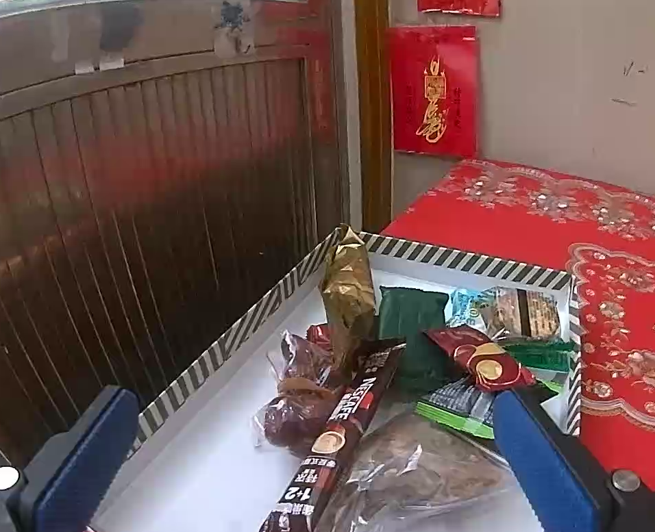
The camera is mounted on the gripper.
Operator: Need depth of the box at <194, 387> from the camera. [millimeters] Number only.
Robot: 246
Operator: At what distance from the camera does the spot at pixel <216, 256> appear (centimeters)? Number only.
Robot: 56.9
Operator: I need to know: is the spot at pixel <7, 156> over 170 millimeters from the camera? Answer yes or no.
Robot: yes
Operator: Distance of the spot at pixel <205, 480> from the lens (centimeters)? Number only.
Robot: 20.3
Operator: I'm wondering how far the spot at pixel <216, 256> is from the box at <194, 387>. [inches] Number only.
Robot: 13.5
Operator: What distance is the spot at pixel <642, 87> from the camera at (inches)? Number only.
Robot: 21.0
